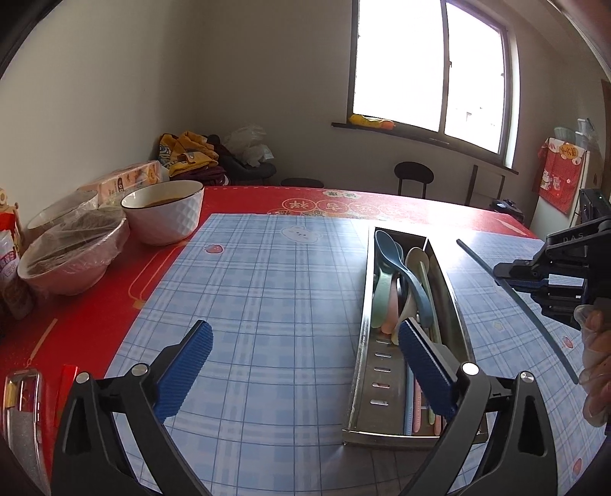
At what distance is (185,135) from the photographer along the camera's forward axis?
0.805 metres

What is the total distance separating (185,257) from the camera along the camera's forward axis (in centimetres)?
29.9

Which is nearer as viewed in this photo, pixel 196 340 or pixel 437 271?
pixel 196 340

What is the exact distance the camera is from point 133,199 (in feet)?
1.072

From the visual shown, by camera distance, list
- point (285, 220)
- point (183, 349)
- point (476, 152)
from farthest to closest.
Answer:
point (476, 152)
point (285, 220)
point (183, 349)

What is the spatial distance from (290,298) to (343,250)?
0.130 metres

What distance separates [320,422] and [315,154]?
1.281 m

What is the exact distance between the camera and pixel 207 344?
0.100 meters

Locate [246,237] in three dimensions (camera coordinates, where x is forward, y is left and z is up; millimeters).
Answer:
(359, 90, 26)

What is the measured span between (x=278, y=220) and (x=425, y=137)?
4.234ft

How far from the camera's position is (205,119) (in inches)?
42.61

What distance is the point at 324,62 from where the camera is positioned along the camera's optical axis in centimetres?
96.6

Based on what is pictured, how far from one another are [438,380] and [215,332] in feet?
0.612

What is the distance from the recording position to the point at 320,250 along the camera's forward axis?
1.101ft

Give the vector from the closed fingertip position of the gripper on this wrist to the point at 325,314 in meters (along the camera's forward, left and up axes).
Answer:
(0.098, -0.022, -0.025)

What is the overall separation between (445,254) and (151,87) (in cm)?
109.0

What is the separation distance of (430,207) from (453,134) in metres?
1.238

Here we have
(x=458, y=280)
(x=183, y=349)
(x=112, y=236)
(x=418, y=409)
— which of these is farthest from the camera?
(x=458, y=280)

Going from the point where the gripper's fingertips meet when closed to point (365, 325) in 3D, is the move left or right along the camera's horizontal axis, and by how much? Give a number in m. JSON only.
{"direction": "right", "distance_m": 0.046}

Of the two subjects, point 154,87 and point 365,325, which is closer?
point 365,325

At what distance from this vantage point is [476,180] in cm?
128.0

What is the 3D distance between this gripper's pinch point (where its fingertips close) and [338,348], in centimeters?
8.3

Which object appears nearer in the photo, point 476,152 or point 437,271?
point 437,271

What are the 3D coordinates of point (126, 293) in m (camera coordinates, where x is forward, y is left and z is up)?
(0.222, 0.214, -0.047)

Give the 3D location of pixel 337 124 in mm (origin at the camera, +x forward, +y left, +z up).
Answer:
(1133, -181, 704)

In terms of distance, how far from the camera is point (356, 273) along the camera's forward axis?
0.290 meters

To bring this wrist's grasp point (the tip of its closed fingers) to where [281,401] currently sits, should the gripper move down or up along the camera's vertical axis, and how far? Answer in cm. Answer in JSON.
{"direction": "down", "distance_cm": 7.2}
